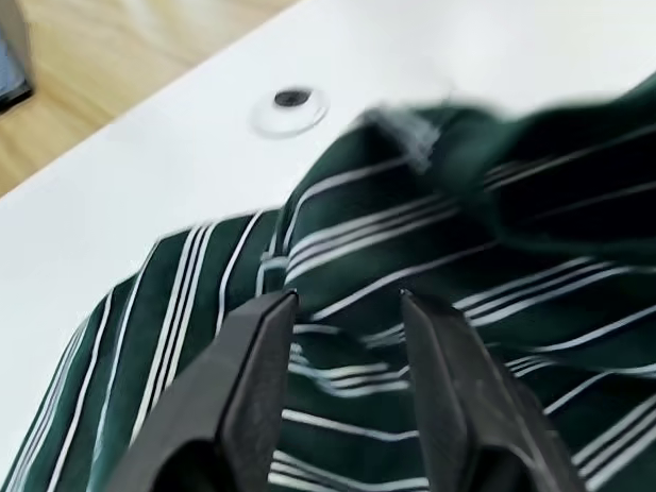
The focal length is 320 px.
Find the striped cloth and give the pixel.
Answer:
(522, 233)

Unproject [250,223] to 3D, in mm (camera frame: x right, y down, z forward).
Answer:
(-39, -11, 164)

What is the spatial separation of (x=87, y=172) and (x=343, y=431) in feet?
0.857

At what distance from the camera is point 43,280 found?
0.199 m

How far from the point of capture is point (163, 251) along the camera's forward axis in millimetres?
168

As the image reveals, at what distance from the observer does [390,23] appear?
11.67 inches

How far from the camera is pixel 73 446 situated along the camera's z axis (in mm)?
136

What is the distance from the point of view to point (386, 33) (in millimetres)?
288

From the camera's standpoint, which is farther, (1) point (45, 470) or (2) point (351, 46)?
(2) point (351, 46)

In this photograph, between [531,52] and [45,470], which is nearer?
[45,470]

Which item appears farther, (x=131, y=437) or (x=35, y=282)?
(x=35, y=282)

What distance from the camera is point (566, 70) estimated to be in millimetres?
221

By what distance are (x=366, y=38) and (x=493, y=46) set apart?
0.342 ft

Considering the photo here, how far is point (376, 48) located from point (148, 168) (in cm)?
20.5

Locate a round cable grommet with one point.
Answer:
(290, 100)

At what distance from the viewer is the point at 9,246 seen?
0.728ft

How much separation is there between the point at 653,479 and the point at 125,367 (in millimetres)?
198

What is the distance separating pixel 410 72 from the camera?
0.251 metres

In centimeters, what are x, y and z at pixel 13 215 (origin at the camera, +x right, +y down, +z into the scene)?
(-22.7, -2.2, 23.9)
